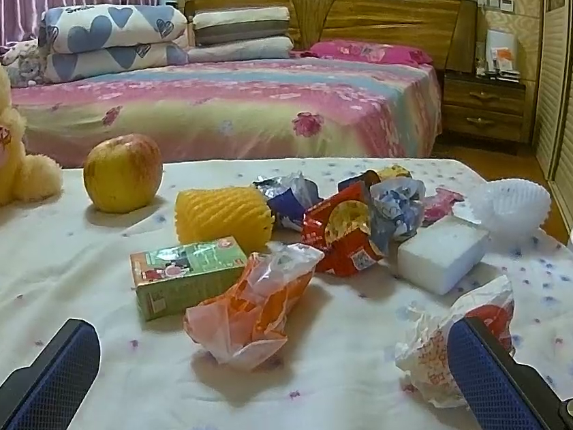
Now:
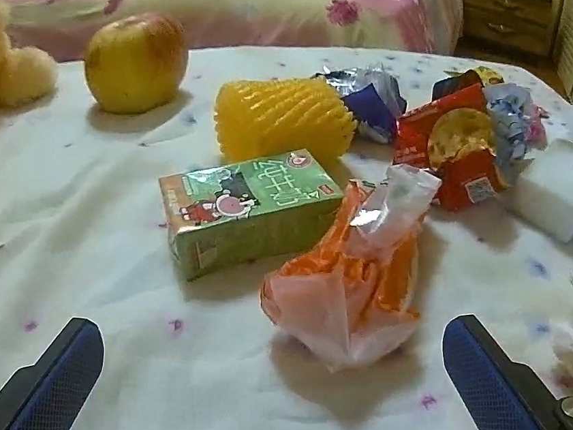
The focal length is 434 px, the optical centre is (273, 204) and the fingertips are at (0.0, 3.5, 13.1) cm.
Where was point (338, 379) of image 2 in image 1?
[232, 377]
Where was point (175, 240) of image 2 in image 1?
[137, 293]
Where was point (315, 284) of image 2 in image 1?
[210, 310]
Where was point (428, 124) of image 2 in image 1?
[325, 215]
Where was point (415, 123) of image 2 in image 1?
[317, 215]
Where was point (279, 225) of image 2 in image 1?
[206, 284]
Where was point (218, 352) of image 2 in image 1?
[160, 360]
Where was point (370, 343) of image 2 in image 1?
[247, 350]
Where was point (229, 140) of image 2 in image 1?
[181, 231]
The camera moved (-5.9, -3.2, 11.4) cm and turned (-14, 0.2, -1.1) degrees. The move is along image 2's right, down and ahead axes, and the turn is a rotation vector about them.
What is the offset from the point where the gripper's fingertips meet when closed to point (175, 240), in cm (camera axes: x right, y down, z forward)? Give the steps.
In image 1: (137, 293)
Lens distortion: too large to triangulate
Depth ≈ 21.1 cm
Right of the camera = (x - centre x) × depth / focal length = (175 - 273) × 21.1 / 434 = -4.8 cm
Down from the camera = (y - centre y) × depth / focal length = (240 - 204) × 21.1 / 434 = 1.8 cm
Offset = (right, down, depth) - fingertips = (-4.8, 1.8, 21.1) - (0.0, 3.5, 13.1) = (-4.8, -1.7, 8.0) cm
Between the fingers? no
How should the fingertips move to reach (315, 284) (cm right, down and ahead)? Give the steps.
In image 1: (210, 310)
Lens distortion: small
Corrected for the turn = (210, 310) rotated by (14, -0.2, 1.1) degrees = (209, 201)
Disparity in x = 209 - 315 = -106 px
Pixels from centre = 209 - 273 = -64 px
Depth = (focal length × move right - pixels from centre × move ahead) / disparity = (434 × (-5.9) - (-64) × 11.4) / (-106) = (-2560.6 - (-729.6)) / (-106) = -1831 / (-106) = 17.3 cm
Right of the camera = (x - centre x) × depth / focal length = (315 - 273) × 17.3 / 434 = 1.7 cm
Down from the camera = (y - centre y) × depth / focal length = (284 - 204) × 17.3 / 434 = 3.2 cm
Offset = (right, down, depth) - fingertips = (1.7, 3.2, 17.3) - (0.0, 3.5, 13.1) = (1.7, -0.3, 4.2) cm
Between the fingers? no
